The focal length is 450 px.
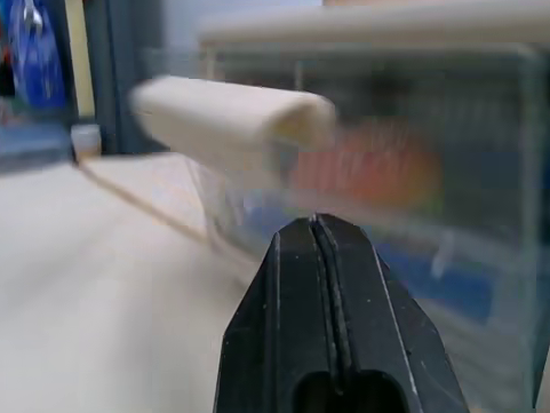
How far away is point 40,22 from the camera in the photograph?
1.107 meters

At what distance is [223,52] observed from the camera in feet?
0.951

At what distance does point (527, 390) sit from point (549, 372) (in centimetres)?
2.2

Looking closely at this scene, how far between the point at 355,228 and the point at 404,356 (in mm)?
29

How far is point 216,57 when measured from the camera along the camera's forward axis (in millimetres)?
299

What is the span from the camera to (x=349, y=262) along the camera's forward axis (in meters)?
0.071

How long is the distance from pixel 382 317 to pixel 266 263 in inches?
0.82

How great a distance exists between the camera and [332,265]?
70 mm

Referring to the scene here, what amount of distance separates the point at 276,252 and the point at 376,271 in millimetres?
17

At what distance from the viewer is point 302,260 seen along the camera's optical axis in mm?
72

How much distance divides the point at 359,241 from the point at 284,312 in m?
0.021

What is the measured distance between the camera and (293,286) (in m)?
0.067

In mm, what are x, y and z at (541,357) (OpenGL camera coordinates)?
(98, -56, -160)

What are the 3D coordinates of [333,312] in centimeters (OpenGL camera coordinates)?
(0.8, -1.5, -6.3)

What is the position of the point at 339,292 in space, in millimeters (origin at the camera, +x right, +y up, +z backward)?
(9, -12, -65)

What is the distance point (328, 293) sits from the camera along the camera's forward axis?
6.6 centimetres

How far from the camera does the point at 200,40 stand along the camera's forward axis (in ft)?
1.003
